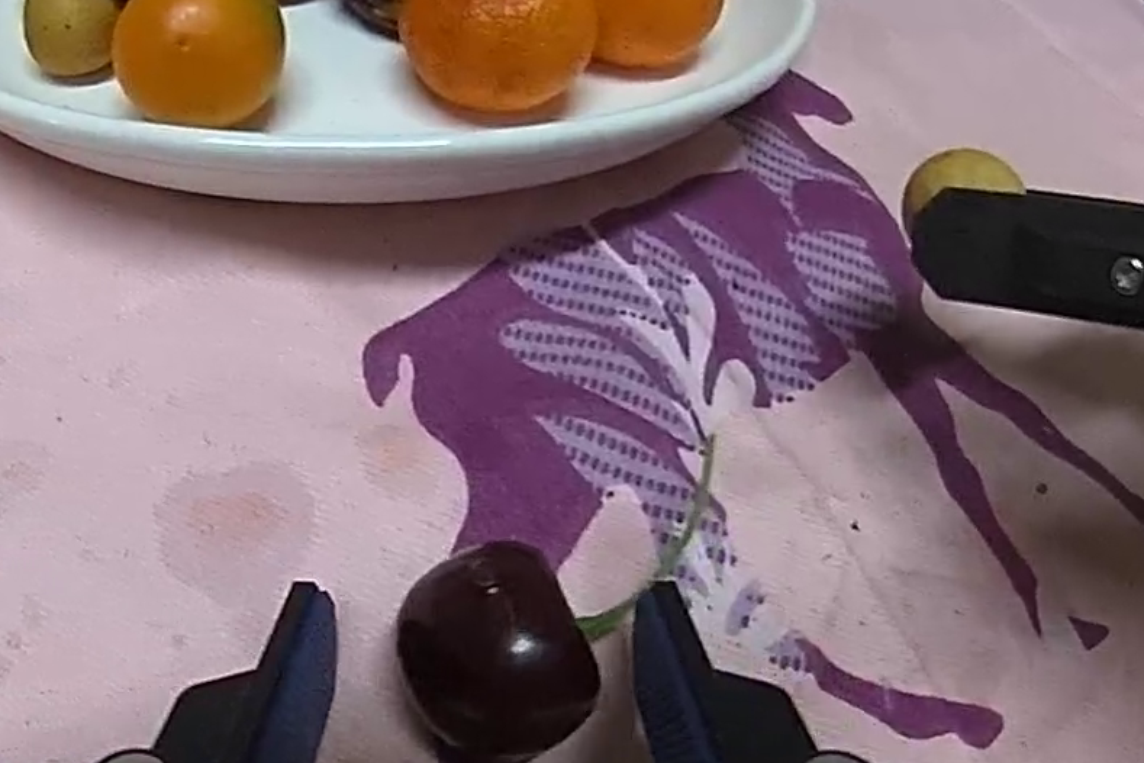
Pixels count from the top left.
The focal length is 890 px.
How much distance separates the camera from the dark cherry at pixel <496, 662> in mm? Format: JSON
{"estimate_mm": 108}

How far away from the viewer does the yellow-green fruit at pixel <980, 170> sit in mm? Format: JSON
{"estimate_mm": 139}

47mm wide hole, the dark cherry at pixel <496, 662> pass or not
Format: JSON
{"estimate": true}

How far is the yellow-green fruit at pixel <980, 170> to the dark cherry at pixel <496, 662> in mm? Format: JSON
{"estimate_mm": 119}

